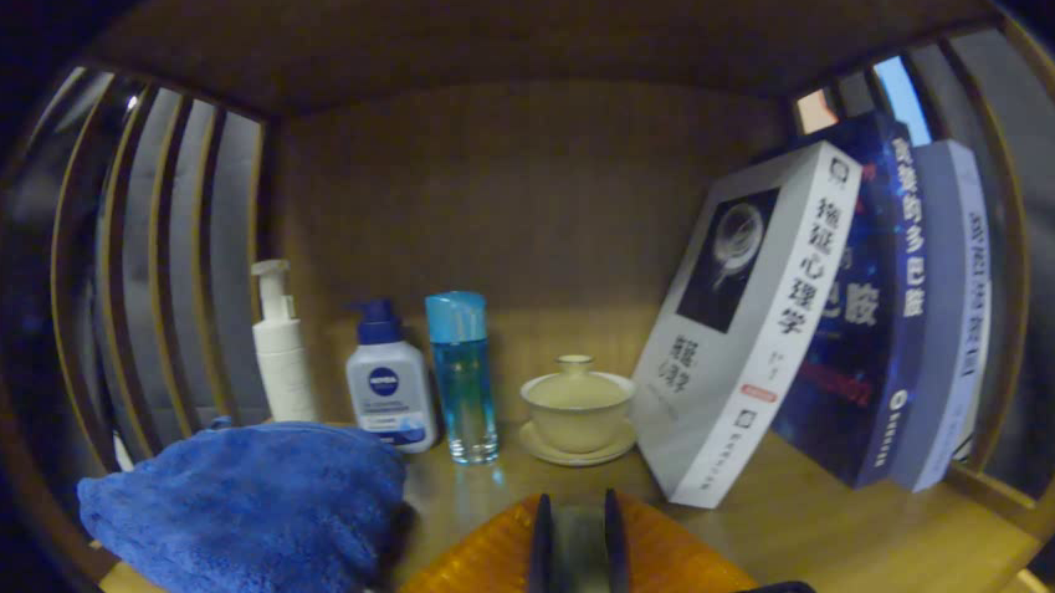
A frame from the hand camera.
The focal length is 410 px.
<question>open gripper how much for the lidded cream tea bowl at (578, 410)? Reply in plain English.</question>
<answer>That'd be about 2.6in.</answer>
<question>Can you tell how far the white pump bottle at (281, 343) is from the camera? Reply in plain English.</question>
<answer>The depth is 10.1in.</answer>
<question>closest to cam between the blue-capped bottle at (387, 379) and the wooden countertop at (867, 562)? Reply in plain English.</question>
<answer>Closer: the wooden countertop</answer>
